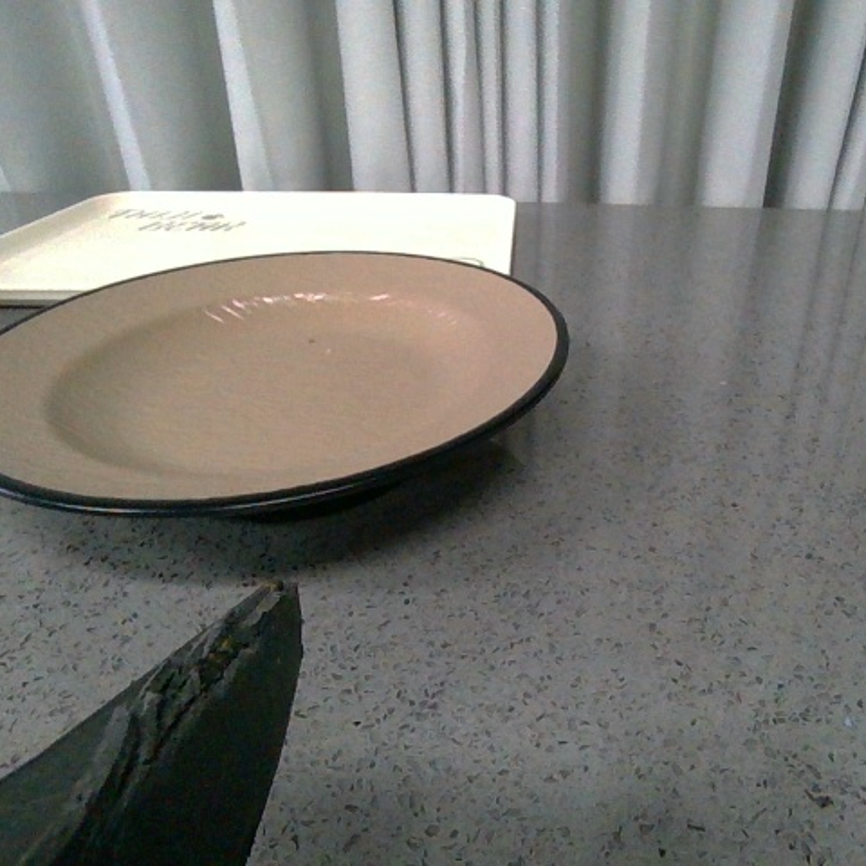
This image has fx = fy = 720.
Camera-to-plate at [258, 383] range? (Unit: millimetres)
~307 millimetres
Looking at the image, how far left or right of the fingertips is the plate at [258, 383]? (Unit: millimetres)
120 millimetres to the left
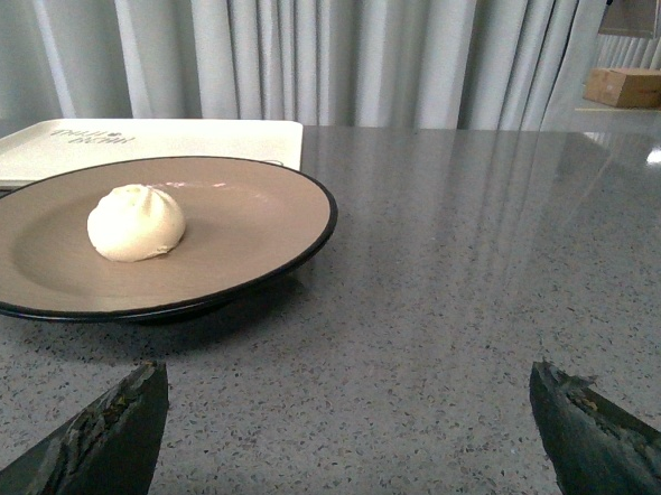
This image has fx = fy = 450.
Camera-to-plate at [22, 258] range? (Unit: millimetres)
~256 millimetres
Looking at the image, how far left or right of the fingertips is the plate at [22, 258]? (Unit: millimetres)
170 millimetres to the left
